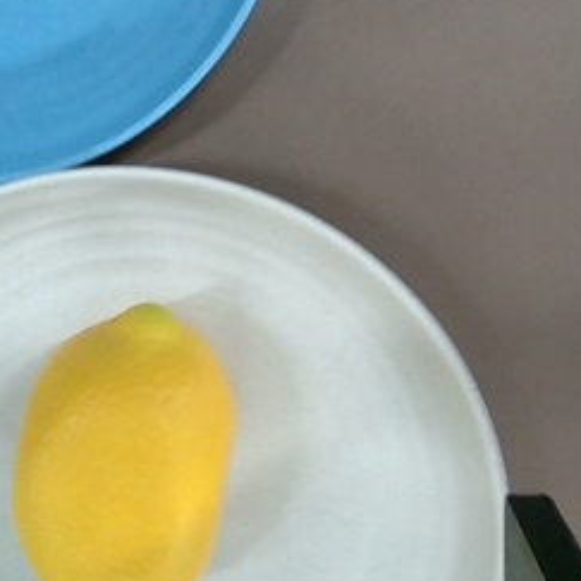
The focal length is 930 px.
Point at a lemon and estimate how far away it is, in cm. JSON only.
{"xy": [125, 450], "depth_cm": 24.7}
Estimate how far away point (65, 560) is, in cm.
24.6
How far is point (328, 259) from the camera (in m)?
0.26
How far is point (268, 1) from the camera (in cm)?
28.6
